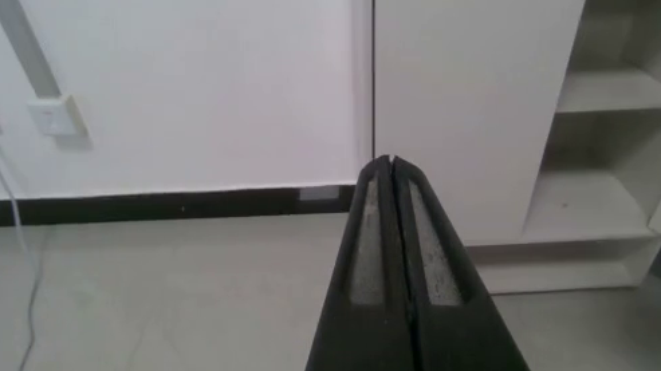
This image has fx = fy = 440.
floor (x, y) - (169, 319)
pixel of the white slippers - not found
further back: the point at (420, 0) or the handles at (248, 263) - handles not found
